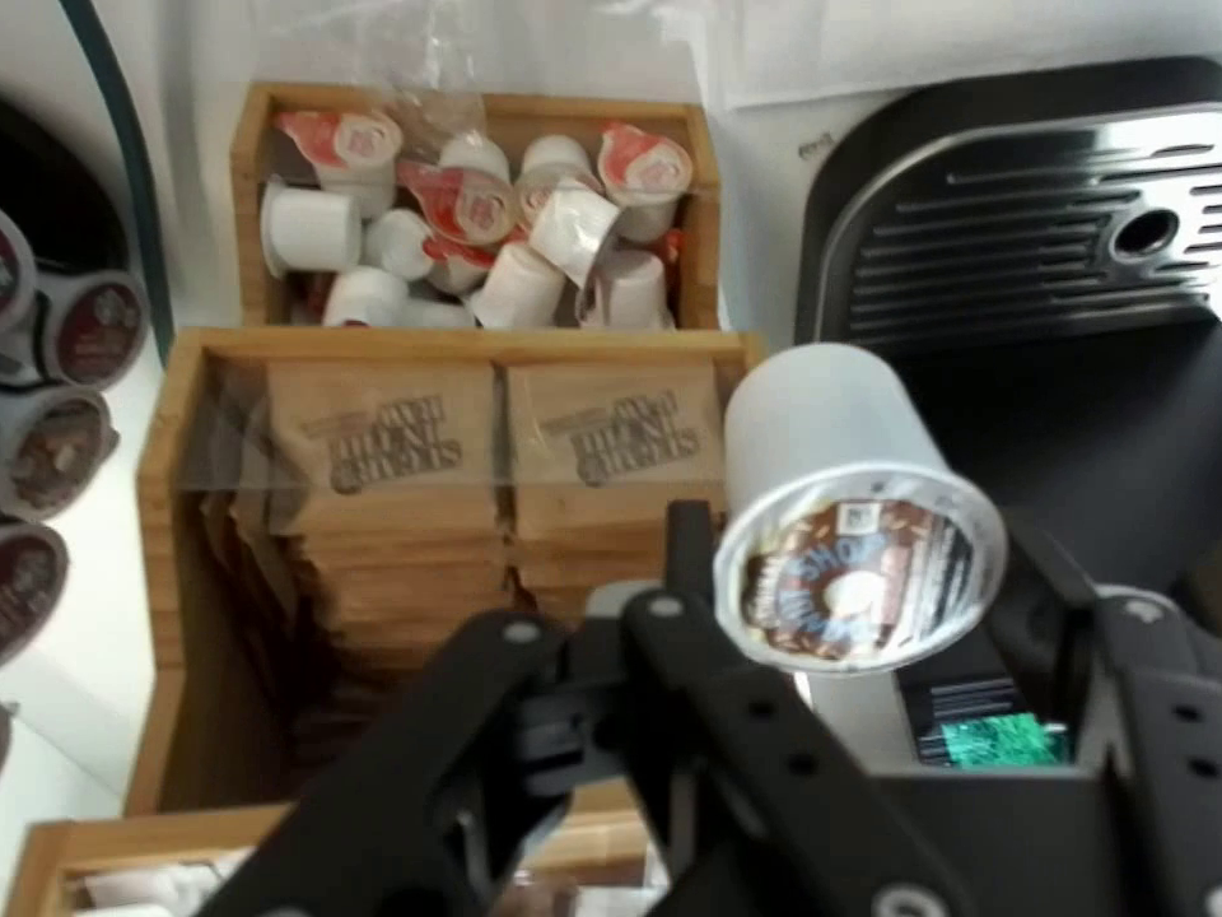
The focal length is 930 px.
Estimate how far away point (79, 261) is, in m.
0.369
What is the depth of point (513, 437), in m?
0.269
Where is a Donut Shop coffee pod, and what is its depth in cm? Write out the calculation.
Location: (862, 552)
Opposite edges: (729, 501), (1002, 522)
Apparent span = √((1002 − 729)² + (522 − 501)²) = 274 px
True span ≈ 4.4 cm
Depth = focal length × true span ÷ apparent span = 930 × 4.4 ÷ 274 = 14.9 cm
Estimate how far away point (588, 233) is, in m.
0.347
